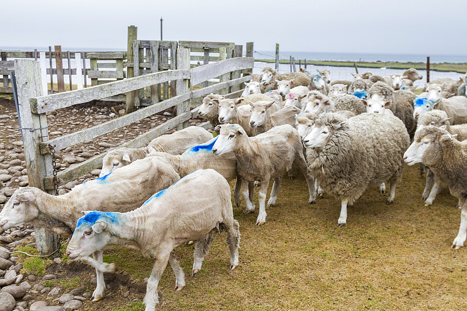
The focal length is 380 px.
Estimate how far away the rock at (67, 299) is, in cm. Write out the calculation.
Opposite edges: (59, 302), (73, 294)
Real span ≈ 18.0 cm
Apparent span = √((73 − 59)² + (302 − 294)²) = 16 px
Depth = focal length × real span ÷ apparent span = 380 × 18.0 ÷ 16 = 427.5 cm
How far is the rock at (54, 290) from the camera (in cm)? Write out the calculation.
Opposite edges: (48, 295), (59, 287)
Real span ≈ 16.0 cm
Apparent span = √((59 − 48)² + (295 − 287)²) = 14 px
Depth = focal length × real span ÷ apparent span = 380 × 16.0 ÷ 14 = 434.3 cm
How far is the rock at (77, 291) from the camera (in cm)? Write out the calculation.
Opposite edges: (69, 293), (86, 287)
Real span ≈ 21.0 cm
Apparent span = √((86 − 69)² + (293 − 287)²) = 18 px
Depth = focal length × real span ÷ apparent span = 380 × 21.0 ÷ 18 = 443.3 cm
